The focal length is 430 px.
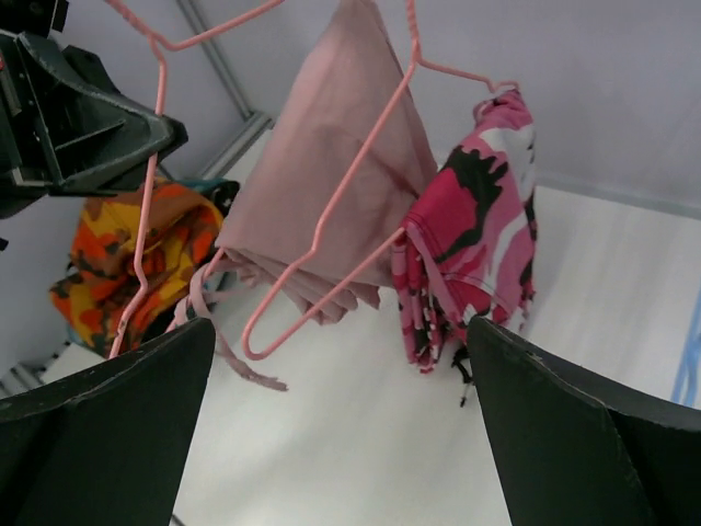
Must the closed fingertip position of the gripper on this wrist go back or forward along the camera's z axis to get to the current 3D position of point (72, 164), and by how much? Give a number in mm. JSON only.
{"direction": "forward", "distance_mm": 124}

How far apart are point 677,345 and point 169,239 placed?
2.339ft

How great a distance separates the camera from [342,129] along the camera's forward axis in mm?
350

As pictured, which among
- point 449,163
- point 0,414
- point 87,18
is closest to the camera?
point 0,414

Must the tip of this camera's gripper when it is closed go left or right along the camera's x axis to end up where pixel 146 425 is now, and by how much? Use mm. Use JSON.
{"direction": "left", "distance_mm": 44}

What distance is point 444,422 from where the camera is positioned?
1.778 feet

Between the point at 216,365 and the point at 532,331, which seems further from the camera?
the point at 216,365

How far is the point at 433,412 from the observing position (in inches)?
21.76

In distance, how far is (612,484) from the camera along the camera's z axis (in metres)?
0.069

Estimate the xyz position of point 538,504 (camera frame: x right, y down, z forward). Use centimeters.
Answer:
(4.3, 5.4, 9.6)

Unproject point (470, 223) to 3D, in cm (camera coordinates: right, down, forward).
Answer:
(11.1, -4.1, 39.9)

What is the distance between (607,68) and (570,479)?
0.612 m

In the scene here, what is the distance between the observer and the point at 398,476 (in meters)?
0.521

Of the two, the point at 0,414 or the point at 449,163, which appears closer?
the point at 0,414

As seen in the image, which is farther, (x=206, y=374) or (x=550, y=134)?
(x=550, y=134)

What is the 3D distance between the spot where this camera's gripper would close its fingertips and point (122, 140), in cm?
20.2

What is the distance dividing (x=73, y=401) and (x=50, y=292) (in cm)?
78.9

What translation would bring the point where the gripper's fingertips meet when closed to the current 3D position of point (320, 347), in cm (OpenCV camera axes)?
(-4.2, 10.3, 50.5)

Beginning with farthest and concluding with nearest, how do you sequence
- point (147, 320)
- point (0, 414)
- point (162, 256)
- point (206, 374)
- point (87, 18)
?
point (87, 18) → point (162, 256) → point (147, 320) → point (206, 374) → point (0, 414)

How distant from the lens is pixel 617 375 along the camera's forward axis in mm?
517

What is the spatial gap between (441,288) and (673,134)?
0.422m

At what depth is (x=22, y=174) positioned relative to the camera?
261mm

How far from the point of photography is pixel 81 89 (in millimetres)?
263

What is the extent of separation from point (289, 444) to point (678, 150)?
0.660 meters

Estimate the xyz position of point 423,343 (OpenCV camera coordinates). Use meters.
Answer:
(0.085, 0.090, 0.503)

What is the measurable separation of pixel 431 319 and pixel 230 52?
78.4 centimetres

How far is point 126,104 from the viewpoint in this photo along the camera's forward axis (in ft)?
0.847
